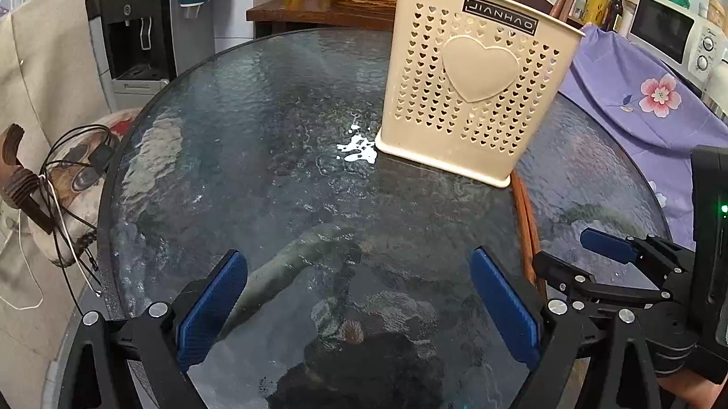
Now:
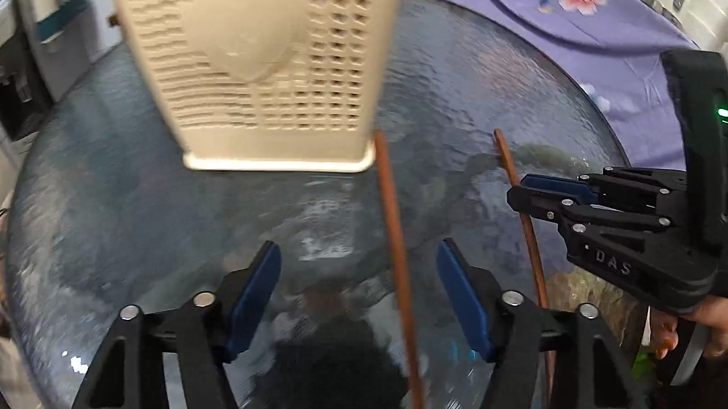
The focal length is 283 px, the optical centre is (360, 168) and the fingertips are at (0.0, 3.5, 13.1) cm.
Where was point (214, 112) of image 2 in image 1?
[429, 114]
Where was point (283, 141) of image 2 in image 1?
[462, 150]
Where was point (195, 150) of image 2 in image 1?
[386, 136]
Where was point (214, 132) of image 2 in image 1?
[419, 127]
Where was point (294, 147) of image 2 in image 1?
[466, 156]
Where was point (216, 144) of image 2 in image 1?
[412, 136]
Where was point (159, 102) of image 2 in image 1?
[392, 91]
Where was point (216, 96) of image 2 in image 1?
[439, 103]
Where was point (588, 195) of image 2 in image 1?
[630, 254]
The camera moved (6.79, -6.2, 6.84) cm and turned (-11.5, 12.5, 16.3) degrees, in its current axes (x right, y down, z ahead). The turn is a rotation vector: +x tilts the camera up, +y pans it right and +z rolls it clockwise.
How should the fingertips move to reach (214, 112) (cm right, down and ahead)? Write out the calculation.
Same point in image 1: (429, 114)
Lens distortion: too large to triangulate
Depth: about 13.9 cm
Right of the camera: about -8.0 cm
Down from the camera: about -3.1 cm
Offset = (right, down, depth) - fingertips = (-8.0, -3.1, 13.9) - (0.0, 3.5, 13.1) = (-8.0, -6.6, 0.8) cm
Between the fingers? no
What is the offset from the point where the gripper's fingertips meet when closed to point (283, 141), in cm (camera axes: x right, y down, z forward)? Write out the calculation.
Same point in image 1: (462, 150)
Lens distortion: too large to triangulate
Depth: about 16.1 cm
Right of the camera = (x - centre x) * depth / focal length = (283 - 360) * 16.1 / 283 = -4.4 cm
Down from the camera = (y - centre y) * depth / focal length = (141 - 168) * 16.1 / 283 = -1.5 cm
Offset = (right, down, depth) - fingertips = (-4.4, -1.5, 16.1) - (0.0, 3.5, 13.1) = (-4.4, -5.0, 3.0) cm
Between the fingers? no
